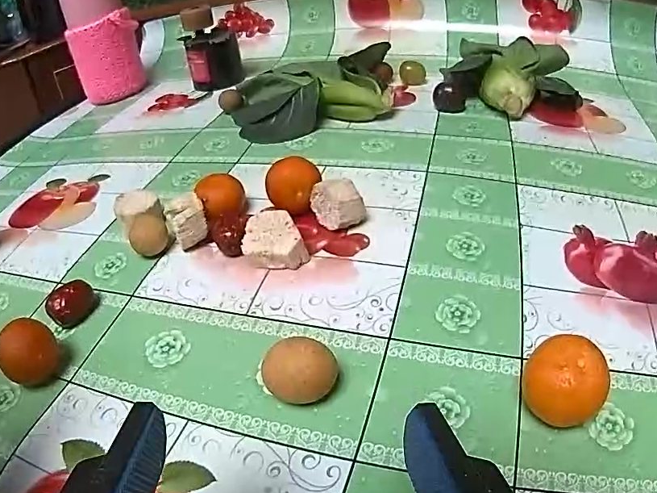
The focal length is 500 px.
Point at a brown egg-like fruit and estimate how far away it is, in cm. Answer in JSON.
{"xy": [298, 370], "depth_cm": 18.0}
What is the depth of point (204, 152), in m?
0.378
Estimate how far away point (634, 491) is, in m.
0.132
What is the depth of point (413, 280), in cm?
23.3
